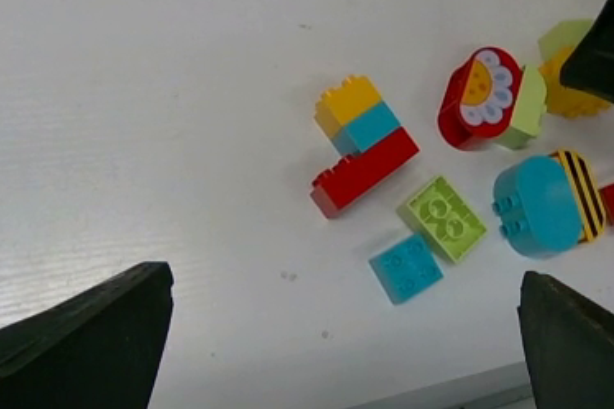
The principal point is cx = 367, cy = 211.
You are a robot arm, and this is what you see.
How would the fingertips need to move, in cm along the camera axes x right, y down, z forward, to reach the small blue square? Give x, y, z. [2.8, 1.9, 23.6]
